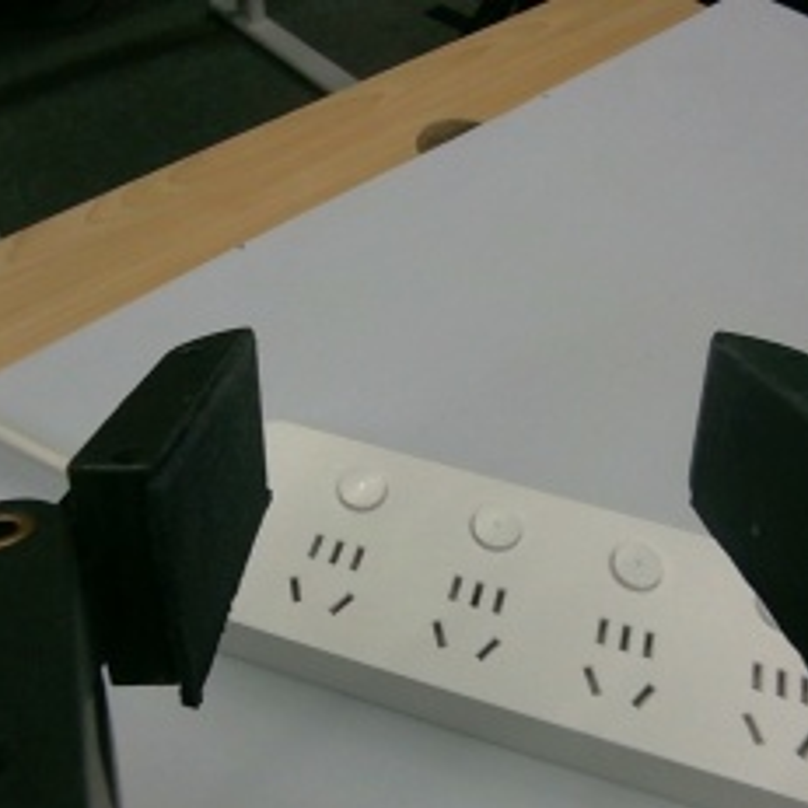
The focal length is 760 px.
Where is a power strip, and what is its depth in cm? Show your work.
Pixel: (533, 620)
Edges: (538, 752), (613, 515)
Span in pixels = sqrt((613 - 538)^2 + (752 - 515)^2) = 249 px
True span: about 7.1 cm
Distance = focal length * true span / span in pixels = 760 * 7.1 / 249 = 21.7 cm
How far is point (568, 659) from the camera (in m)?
0.204
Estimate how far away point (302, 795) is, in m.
0.211
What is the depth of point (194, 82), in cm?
157.8
